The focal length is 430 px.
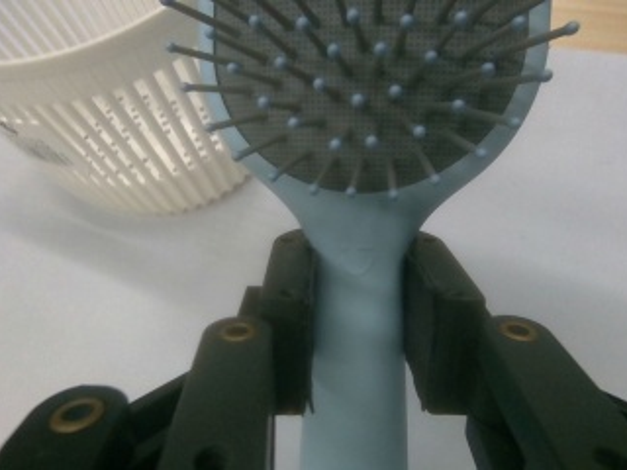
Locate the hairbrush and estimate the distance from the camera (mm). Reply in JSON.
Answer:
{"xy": [363, 108], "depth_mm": 83}

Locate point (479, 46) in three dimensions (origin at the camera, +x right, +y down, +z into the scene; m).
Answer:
(0.030, -0.034, 0.076)

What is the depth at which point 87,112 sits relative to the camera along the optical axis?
160 mm

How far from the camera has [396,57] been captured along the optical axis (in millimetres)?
79

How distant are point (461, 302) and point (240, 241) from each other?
0.503 ft

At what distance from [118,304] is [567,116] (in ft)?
0.817

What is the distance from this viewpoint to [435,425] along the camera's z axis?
6.14 inches

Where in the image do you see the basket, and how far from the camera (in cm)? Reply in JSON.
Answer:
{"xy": [79, 118], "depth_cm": 16.2}

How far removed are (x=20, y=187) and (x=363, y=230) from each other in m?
0.259

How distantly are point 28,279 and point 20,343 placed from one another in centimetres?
3.6

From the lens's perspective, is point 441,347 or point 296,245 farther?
point 296,245

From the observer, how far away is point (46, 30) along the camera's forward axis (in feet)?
0.821

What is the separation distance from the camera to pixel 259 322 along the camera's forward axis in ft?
0.242

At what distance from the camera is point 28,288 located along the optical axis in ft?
0.717

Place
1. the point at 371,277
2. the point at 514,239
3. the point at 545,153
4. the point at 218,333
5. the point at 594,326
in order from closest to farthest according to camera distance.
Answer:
the point at 218,333
the point at 371,277
the point at 594,326
the point at 514,239
the point at 545,153

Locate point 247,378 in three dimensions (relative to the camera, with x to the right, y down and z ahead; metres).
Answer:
(-0.009, 0.020, 0.060)

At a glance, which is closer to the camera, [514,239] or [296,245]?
[296,245]

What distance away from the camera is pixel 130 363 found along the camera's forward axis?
0.188 meters

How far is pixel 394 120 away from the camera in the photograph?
0.272 feet
